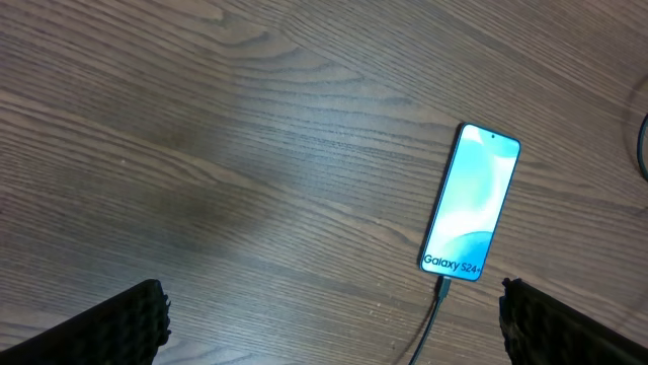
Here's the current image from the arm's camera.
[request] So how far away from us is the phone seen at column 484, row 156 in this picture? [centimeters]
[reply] 33.6 cm
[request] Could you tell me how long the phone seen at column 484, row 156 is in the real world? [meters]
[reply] 0.156 m
